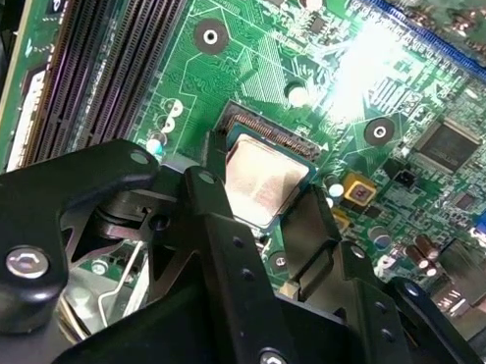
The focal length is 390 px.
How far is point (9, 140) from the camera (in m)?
0.12
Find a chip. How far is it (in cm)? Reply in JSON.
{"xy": [445, 147], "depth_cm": 15.6}
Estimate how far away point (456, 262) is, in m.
0.18
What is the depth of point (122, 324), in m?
0.07
